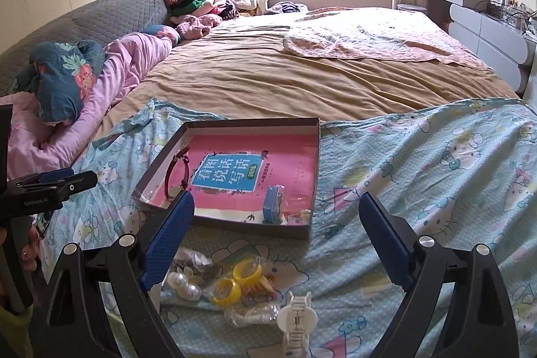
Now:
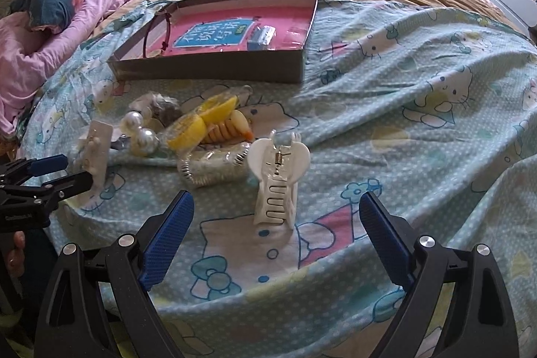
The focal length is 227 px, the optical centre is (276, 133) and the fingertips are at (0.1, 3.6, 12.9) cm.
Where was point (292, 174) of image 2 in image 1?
[306, 329]
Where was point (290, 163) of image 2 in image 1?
[304, 323]
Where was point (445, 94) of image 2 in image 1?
[429, 227]
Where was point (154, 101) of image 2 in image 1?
[193, 263]
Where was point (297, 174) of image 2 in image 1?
[309, 328]
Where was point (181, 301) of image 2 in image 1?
out of view
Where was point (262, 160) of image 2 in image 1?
[286, 322]
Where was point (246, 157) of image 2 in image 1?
[276, 320]
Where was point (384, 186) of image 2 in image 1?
[368, 320]
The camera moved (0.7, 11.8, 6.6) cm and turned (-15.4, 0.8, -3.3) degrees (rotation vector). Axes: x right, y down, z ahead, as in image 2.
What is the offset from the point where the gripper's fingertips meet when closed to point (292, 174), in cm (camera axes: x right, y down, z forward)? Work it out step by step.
In image 1: (306, 329)
Lens distortion: too large to triangulate
Depth by eye ≈ 13.6 cm
Right of the camera = (x - centre x) * depth / focal length = (292 - 276) * 13.6 / 227 = 1.0 cm
Down from the camera = (y - centre y) * depth / focal length = (174 - 133) * 13.6 / 227 = 2.5 cm
From the fingertips = (right, down, depth) - fingertips = (1.0, 2.5, 13.6) - (0.1, 3.6, 12.9) = (0.9, -1.1, 0.7) cm
Between the fingers? maybe
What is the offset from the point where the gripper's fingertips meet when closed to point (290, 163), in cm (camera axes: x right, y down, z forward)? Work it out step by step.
In image 1: (304, 323)
Lens distortion: too large to triangulate
Depth by eye ≈ 14.0 cm
Right of the camera = (x - centre x) * depth / focal length = (290 - 276) * 14.0 / 227 = 0.9 cm
Down from the camera = (y - centre y) * depth / focal length = (163 - 133) * 14.0 / 227 = 1.9 cm
From the fingertips = (right, down, depth) - fingertips = (0.9, 1.9, 14.0) - (0.1, 3.6, 12.9) = (0.8, -1.7, 1.1) cm
Between the fingers? maybe
